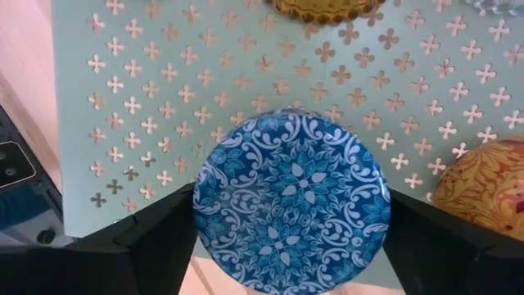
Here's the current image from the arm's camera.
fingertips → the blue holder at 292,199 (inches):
0.7
